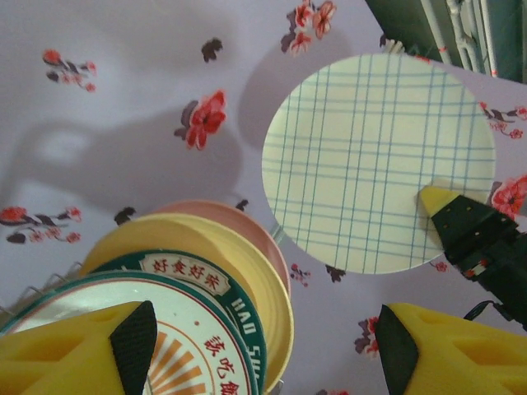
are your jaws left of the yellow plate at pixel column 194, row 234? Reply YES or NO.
NO.
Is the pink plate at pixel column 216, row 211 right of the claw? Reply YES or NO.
NO.
